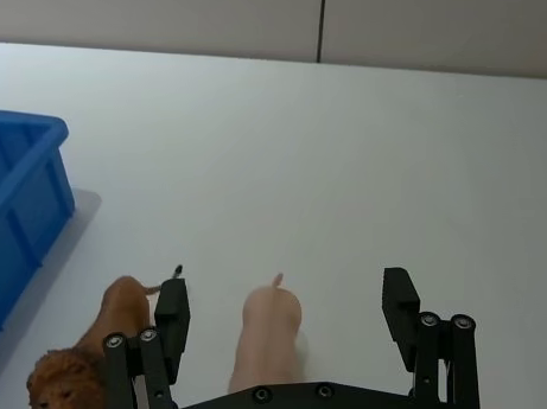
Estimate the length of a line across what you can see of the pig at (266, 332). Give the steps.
Real size ≈ 2.9 cm
Endpoints: (240, 333), (298, 332)
Size in pixels = √((298 − 240)² + (333 − 332)²) = 58 px
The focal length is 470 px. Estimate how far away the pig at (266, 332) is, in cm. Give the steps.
Depth = focal length × real size ÷ size in pixels = 470 × 2.9 ÷ 58 = 23.5 cm
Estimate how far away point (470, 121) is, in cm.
44.8
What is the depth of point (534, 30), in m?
0.501
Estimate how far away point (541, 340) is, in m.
0.269
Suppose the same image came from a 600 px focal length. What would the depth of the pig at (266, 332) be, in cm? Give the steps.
Depth = focal length × real size ÷ size in pixels = 600 × 2.9 ÷ 58 = 30.0 cm
